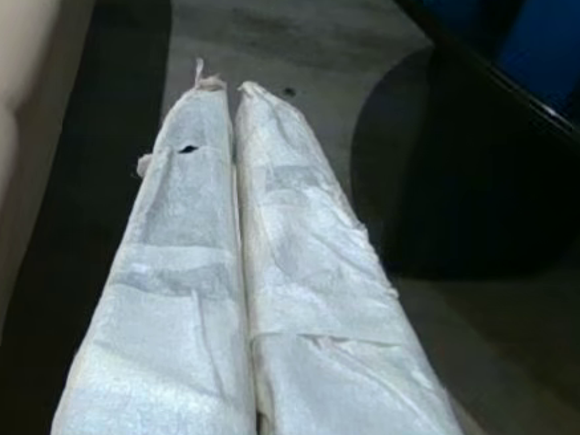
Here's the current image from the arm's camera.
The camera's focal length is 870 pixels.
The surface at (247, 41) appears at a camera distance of 1438mm.
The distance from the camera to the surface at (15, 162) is 514mm.
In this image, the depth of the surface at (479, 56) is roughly 669mm.
